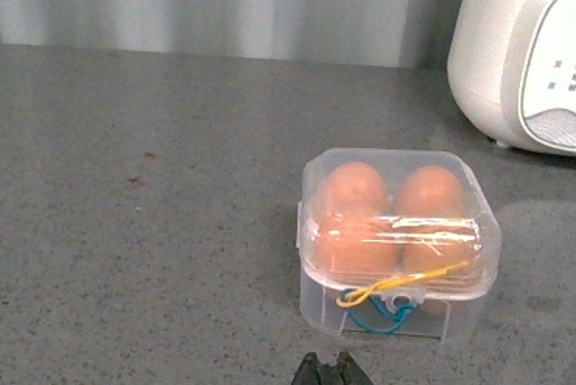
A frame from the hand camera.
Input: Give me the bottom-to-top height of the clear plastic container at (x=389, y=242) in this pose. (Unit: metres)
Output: 0.063
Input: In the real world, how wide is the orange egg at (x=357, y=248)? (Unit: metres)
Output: 0.041
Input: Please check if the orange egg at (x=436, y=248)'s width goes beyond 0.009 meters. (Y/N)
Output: Y
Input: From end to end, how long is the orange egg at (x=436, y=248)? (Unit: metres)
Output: 0.036
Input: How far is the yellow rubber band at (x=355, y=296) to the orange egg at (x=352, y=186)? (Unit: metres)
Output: 0.069
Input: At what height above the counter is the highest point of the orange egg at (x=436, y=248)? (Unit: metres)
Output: 0.058
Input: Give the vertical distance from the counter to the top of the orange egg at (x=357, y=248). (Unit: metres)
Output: 0.058
